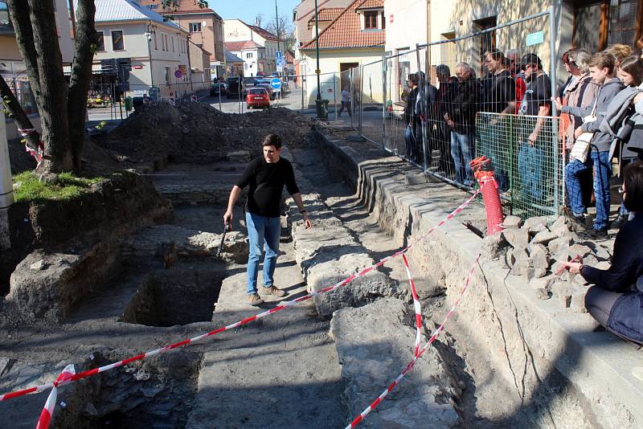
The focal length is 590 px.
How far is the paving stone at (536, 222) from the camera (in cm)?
523.8
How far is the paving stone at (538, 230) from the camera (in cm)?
496.9
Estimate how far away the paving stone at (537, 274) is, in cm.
421.9
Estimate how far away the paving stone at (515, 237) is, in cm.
488.7
